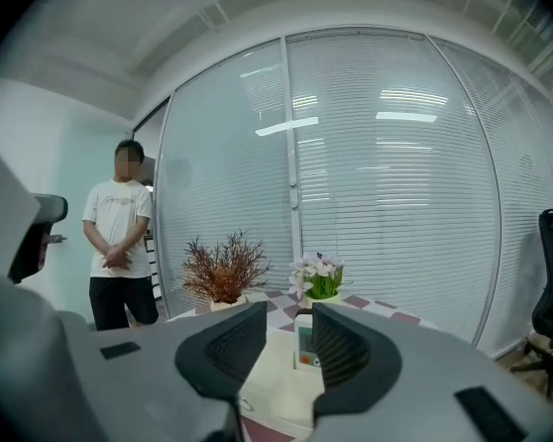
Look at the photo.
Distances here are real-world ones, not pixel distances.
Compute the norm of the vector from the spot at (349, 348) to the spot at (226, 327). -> 6.6 cm
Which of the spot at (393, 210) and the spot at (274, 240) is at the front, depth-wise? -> the spot at (393, 210)
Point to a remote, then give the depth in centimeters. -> (305, 343), 15.1 cm
